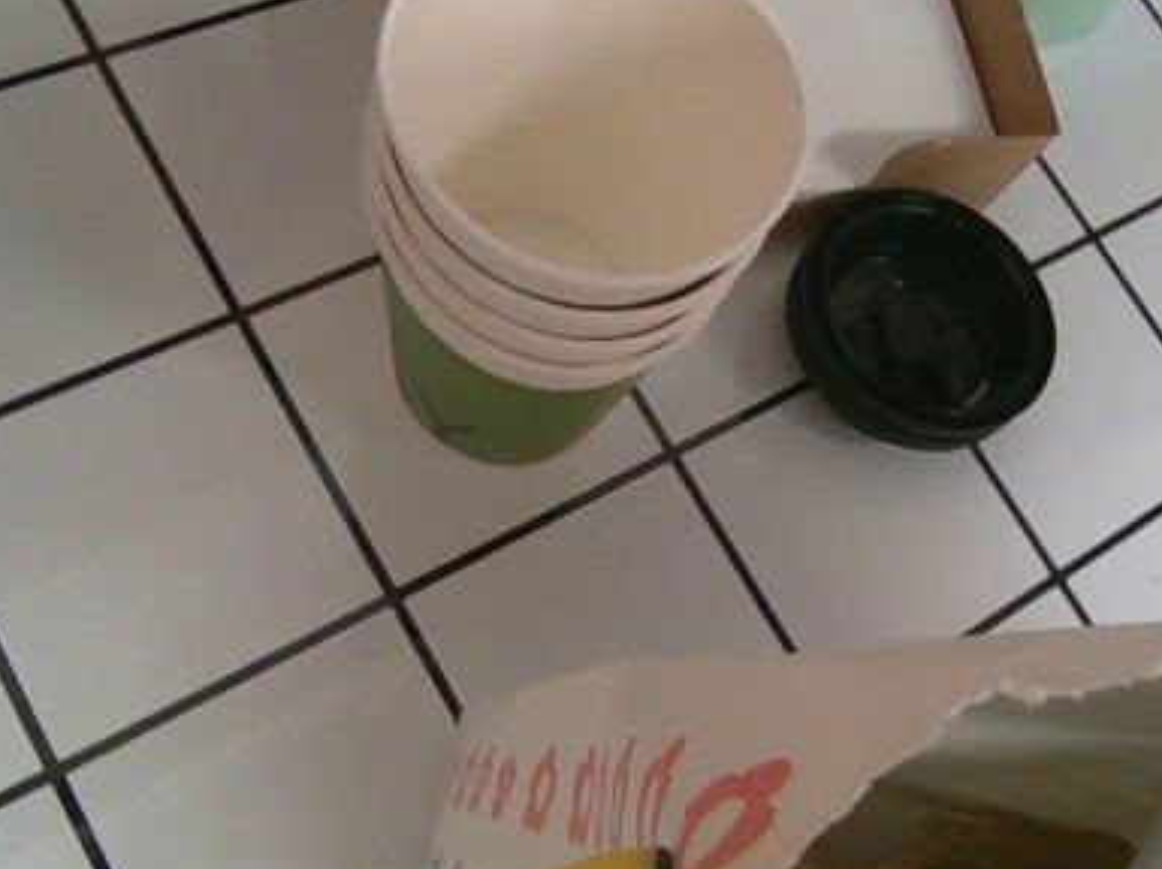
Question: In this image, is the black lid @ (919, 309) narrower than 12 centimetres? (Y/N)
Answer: Y

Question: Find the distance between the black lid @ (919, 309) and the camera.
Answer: 40.9 centimetres

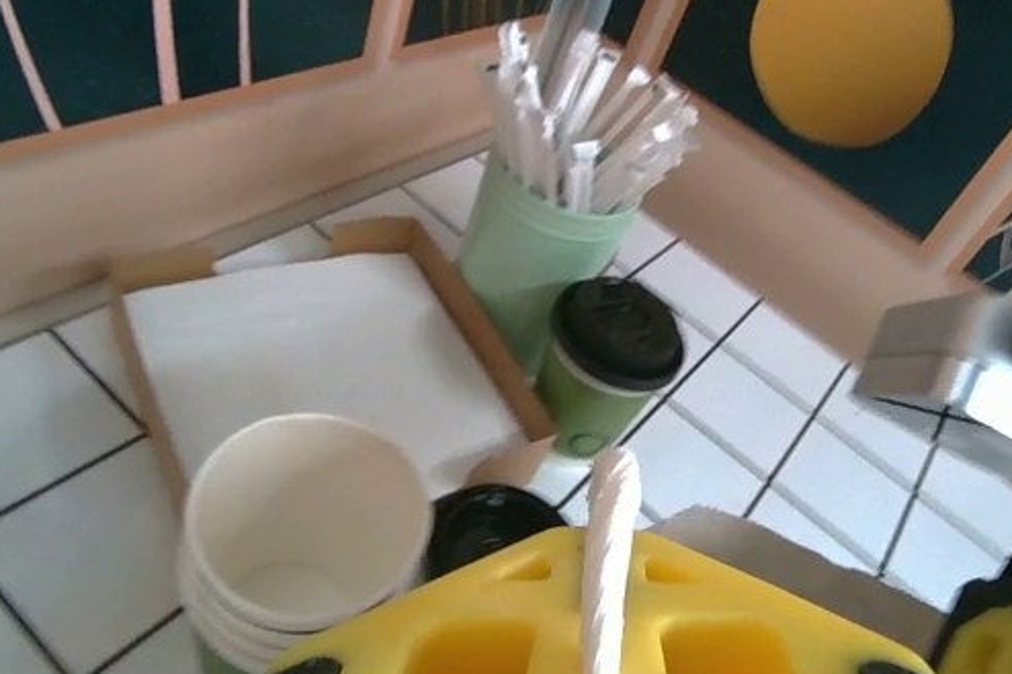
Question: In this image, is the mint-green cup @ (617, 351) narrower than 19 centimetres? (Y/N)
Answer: Y

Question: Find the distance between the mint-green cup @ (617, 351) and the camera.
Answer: 48.0 centimetres

